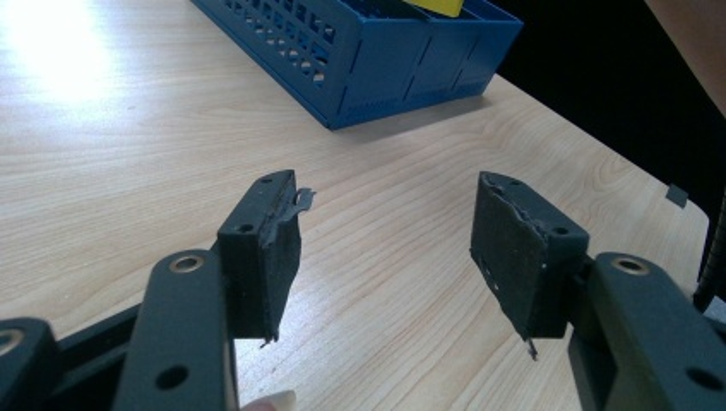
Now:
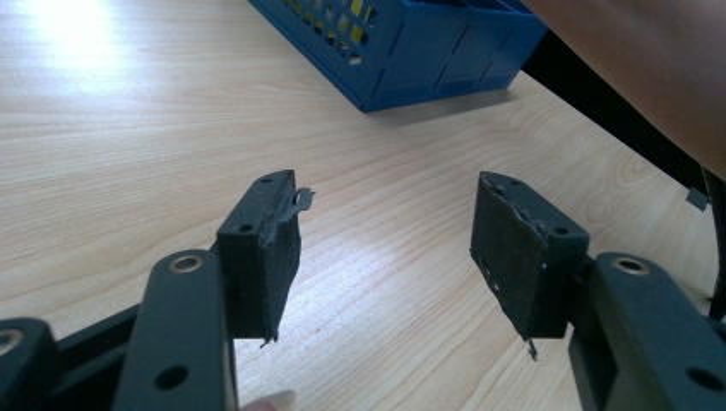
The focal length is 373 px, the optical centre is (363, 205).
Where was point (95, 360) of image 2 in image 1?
on the gripper
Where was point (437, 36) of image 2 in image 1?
[400, 49]
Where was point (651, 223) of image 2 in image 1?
[631, 224]
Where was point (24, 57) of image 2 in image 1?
out of view
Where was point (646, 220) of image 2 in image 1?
[625, 221]
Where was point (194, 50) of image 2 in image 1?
[152, 77]
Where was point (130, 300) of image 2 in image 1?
hidden
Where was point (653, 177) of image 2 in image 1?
[632, 175]
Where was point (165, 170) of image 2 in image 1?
[114, 207]
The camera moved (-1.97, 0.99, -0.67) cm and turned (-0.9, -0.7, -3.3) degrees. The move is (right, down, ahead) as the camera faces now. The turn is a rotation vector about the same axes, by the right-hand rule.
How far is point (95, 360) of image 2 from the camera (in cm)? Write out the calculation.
Same point in image 1: it moves with the camera, so can't triangulate
Depth by eye ≈ 6.3 cm
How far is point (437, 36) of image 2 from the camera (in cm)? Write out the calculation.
Same point in image 1: (400, 49)
Lens distortion: small
Corrected for the turn = (400, 49) rotated by (0.9, 0.7, 3.3) degrees = (414, 44)
Shift in x = 414 - 437 = -23 px
Pixels from centre = 414 - 363 = 51 px
Depth = (focal length · move right - pixels from centre · move ahead) / shift = (373 · (-1.97) - 51 · (-0.67)) / (-23) = (-734.81 - (-34.17)) / (-23) = -700.64 / (-23) = 30.5 cm
